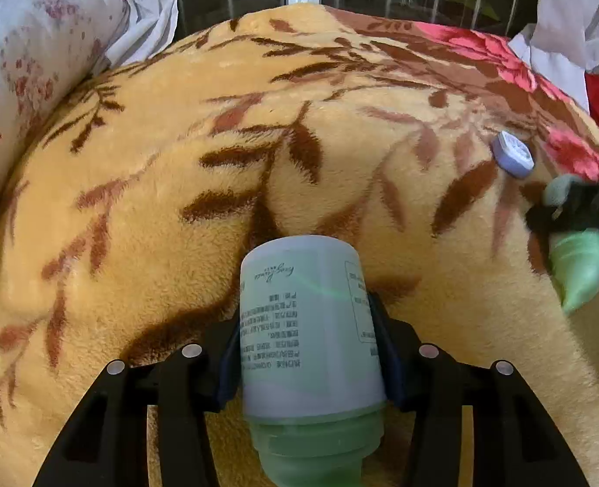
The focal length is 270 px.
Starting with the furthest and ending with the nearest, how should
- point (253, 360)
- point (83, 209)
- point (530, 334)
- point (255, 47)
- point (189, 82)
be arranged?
point (255, 47), point (189, 82), point (83, 209), point (530, 334), point (253, 360)

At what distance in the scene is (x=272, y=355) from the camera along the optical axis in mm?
71

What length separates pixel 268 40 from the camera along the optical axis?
0.265 m

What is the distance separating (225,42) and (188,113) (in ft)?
0.592

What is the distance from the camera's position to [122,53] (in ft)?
0.905

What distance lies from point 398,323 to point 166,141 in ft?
0.591

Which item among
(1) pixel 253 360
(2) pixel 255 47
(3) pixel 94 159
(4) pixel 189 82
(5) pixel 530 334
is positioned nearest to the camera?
(1) pixel 253 360

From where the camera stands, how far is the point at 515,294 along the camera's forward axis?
11.1 cm

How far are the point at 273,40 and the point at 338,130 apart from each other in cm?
21.3

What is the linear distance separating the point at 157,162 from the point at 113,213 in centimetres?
4.4

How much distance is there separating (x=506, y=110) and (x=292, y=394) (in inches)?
12.92

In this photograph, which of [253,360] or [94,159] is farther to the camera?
[94,159]

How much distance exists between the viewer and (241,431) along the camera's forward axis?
83 millimetres

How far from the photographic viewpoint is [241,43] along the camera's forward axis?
0.869 ft

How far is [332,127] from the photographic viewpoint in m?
0.165

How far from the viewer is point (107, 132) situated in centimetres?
18.6

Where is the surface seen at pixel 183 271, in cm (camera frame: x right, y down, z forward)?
(-5.4, 1.3, 11.6)

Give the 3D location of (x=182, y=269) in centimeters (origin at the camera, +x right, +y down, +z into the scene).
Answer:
(-5.5, 1.2, 11.7)

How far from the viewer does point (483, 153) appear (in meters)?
0.159

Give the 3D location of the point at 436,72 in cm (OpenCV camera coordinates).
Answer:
(16.0, -20.1, 23.9)

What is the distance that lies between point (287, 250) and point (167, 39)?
0.450 meters

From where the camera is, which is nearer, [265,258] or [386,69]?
[265,258]

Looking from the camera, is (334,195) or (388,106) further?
(388,106)
